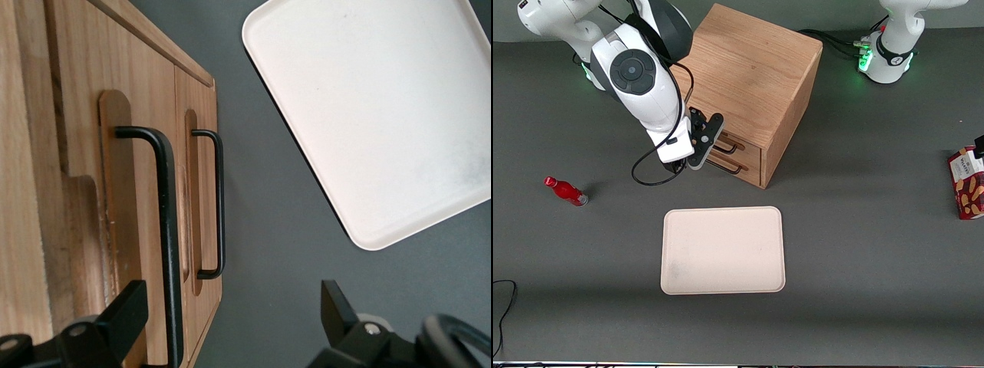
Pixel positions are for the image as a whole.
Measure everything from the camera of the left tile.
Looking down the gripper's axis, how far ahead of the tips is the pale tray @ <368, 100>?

0.274 metres.

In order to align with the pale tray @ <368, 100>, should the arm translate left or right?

Right.

